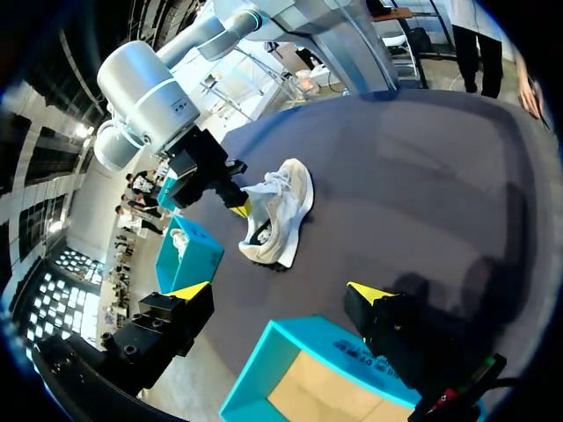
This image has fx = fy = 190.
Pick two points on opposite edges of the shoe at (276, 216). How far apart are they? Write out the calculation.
Physical span ≈ 22.0 cm
Edges: (274, 262), (279, 169)
Apparent span = √((279 - 274)² + (262 - 169)²) = 93 px
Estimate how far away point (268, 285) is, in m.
0.444
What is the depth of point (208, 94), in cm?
318.1
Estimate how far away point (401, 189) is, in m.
0.311
